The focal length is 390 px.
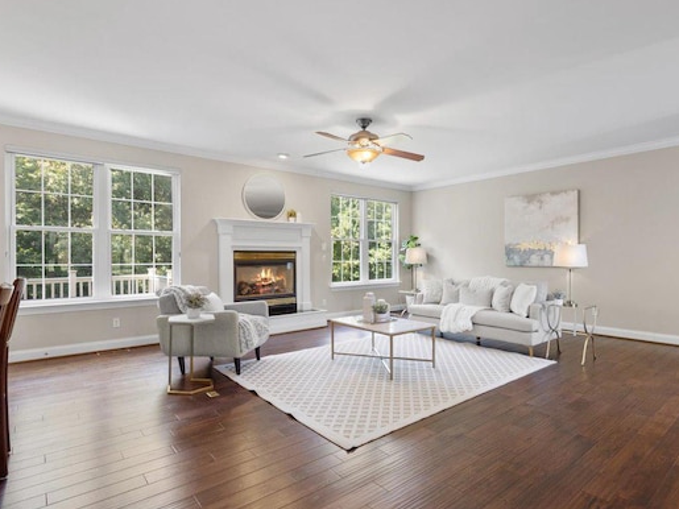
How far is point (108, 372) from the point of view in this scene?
4.08 meters

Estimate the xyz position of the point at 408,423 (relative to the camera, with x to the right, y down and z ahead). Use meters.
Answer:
(0.49, 1.19, 2.71)

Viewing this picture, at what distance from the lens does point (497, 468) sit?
2104 millimetres

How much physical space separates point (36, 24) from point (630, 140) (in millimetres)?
6200

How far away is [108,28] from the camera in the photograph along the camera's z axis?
2757 millimetres

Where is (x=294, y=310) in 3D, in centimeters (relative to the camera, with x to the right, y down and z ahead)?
(-74, 95, 663)

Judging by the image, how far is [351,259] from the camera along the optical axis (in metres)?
7.66

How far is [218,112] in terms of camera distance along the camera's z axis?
427 cm

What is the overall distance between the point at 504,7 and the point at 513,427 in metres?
2.72

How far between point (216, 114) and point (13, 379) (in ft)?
10.7

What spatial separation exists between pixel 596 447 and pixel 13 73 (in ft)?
17.0

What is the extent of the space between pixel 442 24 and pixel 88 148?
4427 mm

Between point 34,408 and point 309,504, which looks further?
point 34,408

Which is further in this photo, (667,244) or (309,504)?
(667,244)

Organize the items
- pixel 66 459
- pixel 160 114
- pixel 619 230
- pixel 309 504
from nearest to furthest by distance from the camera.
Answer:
pixel 309 504
pixel 66 459
pixel 160 114
pixel 619 230

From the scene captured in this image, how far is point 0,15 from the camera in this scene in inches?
104

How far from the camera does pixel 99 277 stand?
5066 millimetres

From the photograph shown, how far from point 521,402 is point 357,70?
299 cm

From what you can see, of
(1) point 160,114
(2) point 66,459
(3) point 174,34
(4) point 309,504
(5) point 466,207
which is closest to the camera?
(4) point 309,504

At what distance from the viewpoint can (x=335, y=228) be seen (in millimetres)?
7404

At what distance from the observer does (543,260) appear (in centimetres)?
609

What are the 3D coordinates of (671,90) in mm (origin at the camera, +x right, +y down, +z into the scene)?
(3043, -1498, 3472)
